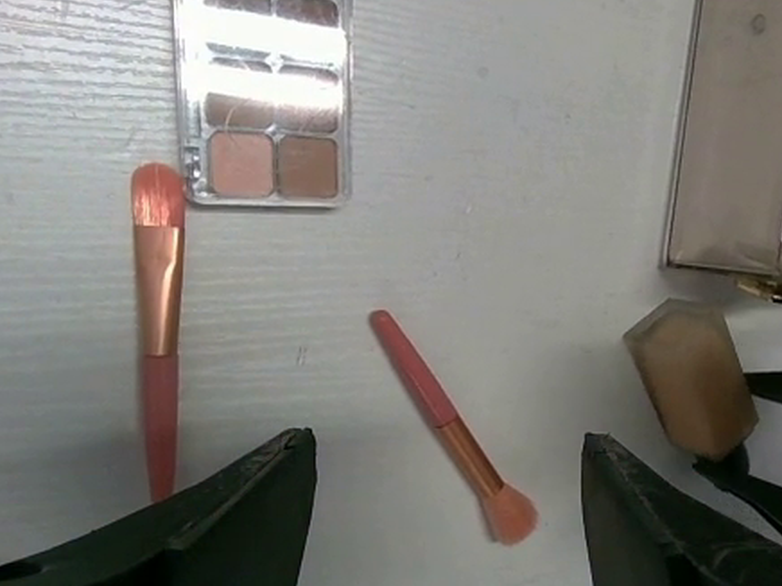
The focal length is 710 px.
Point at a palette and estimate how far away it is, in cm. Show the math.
Location: (262, 6)
Edges: (178, 68), (348, 68)
Apparent size = 348 − 178 = 170 px
Physical size ≈ 5.2 cm
Distance = focal length × physical size ÷ apparent size = 710 × 5.2 ÷ 170 = 21.7 cm
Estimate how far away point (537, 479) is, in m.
0.31
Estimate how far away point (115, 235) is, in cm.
21.1
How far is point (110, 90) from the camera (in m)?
0.20
